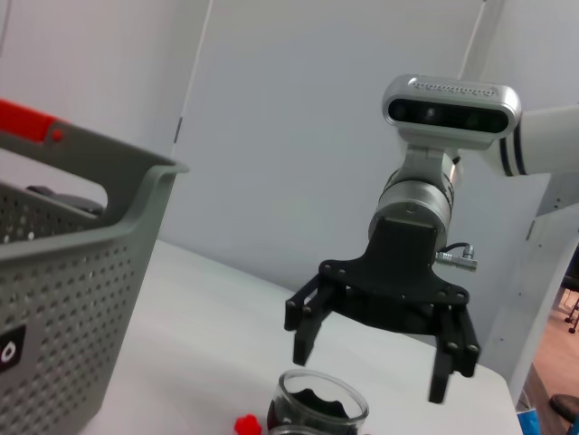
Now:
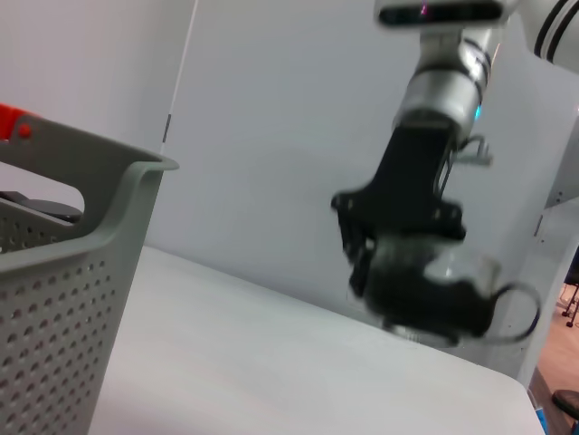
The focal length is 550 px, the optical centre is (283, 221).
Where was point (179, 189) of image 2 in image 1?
[189, 187]
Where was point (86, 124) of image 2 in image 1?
[105, 126]
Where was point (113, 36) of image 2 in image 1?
[132, 45]
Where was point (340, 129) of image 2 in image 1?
[340, 135]
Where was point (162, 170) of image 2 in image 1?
[175, 173]
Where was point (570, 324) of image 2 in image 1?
[572, 331]
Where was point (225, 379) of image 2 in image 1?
[226, 359]
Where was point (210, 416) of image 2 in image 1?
[211, 389]
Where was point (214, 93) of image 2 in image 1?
[224, 98]
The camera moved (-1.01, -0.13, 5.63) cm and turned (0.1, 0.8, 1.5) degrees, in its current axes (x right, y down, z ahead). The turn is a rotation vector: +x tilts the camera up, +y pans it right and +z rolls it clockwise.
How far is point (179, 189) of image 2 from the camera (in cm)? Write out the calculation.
Match in image 1: (189, 187)
Lens distortion: small
With the camera's turn undone = (189, 187) rotated by (-0.1, -0.8, -1.5) degrees = (180, 190)
Disparity in x = 180 - 179 = 1 px, too small to triangulate
Depth: about 84.4 cm
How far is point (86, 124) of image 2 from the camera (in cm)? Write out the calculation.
Match in image 1: (105, 126)
Lens distortion: small
With the camera's turn undone = (105, 126) rotated by (-0.1, -0.8, -1.5) degrees = (94, 131)
Disparity in x = 94 - 86 = 8 px, too small to triangulate
Depth: about 66.4 cm
